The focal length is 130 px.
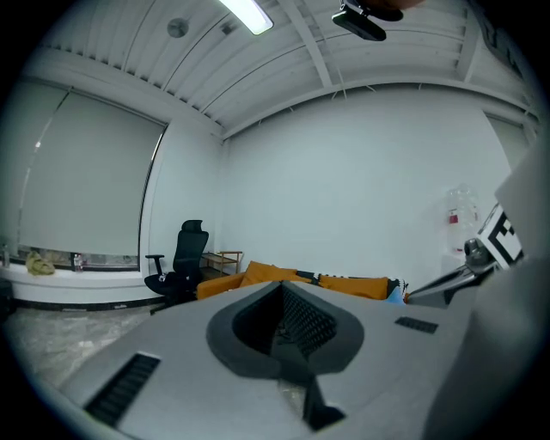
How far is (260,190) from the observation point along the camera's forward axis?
5.079ft

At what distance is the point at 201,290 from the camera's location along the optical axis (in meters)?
0.925

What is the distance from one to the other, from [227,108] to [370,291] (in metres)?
2.745

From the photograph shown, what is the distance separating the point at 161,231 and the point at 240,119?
6.702 feet

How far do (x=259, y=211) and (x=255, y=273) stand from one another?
700 millimetres

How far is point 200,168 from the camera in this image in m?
1.731

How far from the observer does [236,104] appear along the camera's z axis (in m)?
1.503

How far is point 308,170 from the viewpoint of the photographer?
4.125ft

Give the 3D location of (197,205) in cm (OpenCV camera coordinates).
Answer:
(-114.4, -19.4, 170.5)

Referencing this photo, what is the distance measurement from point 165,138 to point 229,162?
102.4 cm

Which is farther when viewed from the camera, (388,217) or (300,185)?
(300,185)

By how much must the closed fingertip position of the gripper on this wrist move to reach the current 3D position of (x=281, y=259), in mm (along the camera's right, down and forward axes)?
(45, 369, 1195)

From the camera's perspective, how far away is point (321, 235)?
44.45 inches

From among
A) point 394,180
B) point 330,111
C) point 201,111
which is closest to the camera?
point 394,180

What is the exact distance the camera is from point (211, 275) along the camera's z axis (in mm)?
1408

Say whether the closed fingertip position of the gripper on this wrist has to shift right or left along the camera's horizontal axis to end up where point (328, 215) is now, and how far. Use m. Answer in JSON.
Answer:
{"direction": "right", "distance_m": 0.462}

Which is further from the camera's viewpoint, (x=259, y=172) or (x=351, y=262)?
(x=259, y=172)

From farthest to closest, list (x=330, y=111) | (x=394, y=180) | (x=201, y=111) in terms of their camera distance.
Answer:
(x=201, y=111) > (x=330, y=111) > (x=394, y=180)

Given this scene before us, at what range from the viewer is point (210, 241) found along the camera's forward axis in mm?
1862

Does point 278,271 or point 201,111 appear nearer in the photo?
point 278,271

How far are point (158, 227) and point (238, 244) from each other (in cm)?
104.9

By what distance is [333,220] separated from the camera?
1.089 metres

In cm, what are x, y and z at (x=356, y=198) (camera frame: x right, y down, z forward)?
(68.6, -18.2, 100.6)

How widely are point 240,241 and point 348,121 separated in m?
1.889

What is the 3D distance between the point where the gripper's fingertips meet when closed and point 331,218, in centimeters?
110.3

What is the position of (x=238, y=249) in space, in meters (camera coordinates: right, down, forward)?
(-0.494, 0.399, 1.633)

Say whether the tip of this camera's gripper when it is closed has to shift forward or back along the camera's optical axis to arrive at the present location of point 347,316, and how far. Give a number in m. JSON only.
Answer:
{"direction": "back", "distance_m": 0.056}
